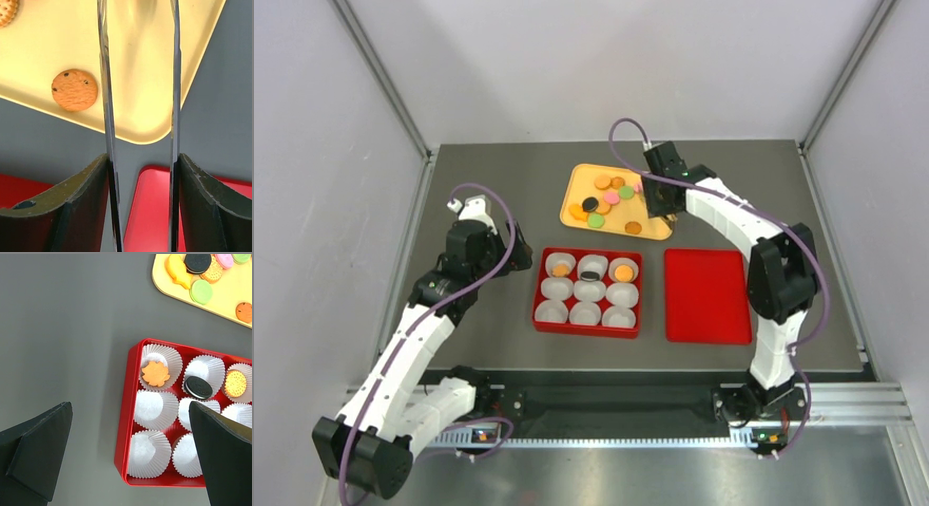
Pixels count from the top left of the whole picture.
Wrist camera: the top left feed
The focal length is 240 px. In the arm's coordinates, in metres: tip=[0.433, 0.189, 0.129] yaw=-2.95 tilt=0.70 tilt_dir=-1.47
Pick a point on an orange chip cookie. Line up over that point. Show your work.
Orange chip cookie: at (75, 89)
Where the gripper would land: (137, 127)
Offset right in the image: about -0.059 m
Offset up in the image: about 0.039 m
Image right, in the arm's axes = (cos(yaw), sin(yaw)) = (cos(-2.95), sin(-2.95)) = (-0.982, -0.190)
Image up, in the arm's axes = (-sin(yaw), cos(yaw)) = (0.190, -0.982)
Move = offset right * image right + offset up * image up = -0.059 * (-0.982, -0.190) + 0.039 * (0.190, -0.982) = (0.065, -0.027) m
Goal = tip + move = (0.433, 0.189) + (0.065, -0.027) = (0.498, 0.162) m
Distance to move = sqrt(0.065^2 + (-0.027)^2) = 0.070 m
Lined up to begin with (within 0.02 m)? 0.070 >= 0.02, so no
